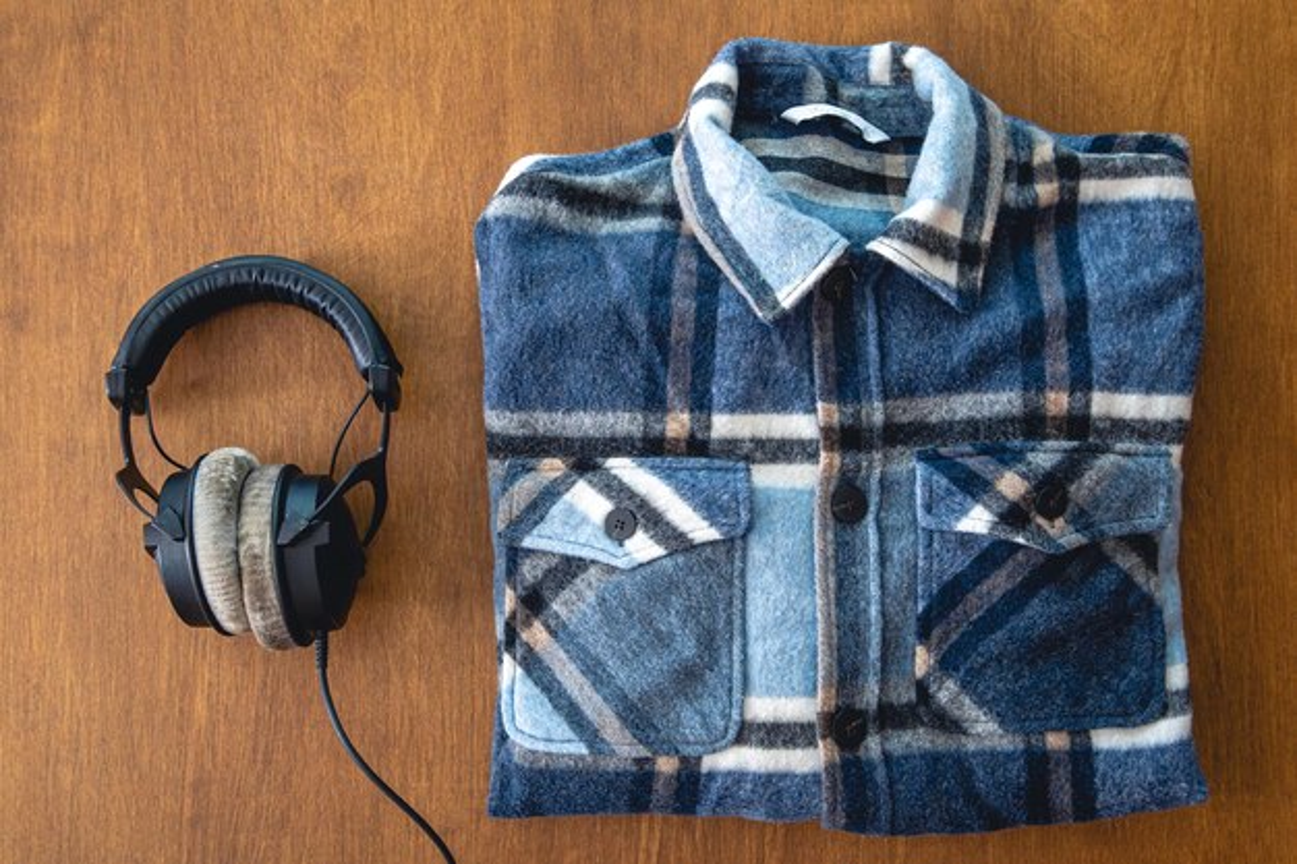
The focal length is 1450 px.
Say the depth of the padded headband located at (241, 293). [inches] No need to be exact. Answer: The depth is 31 inches.
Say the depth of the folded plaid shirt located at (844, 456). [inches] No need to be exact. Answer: The depth is 30 inches.
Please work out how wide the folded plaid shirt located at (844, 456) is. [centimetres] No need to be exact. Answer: My estimate is 36 centimetres.
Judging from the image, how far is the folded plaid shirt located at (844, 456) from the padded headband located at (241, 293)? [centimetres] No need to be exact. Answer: I'd say 34 centimetres.
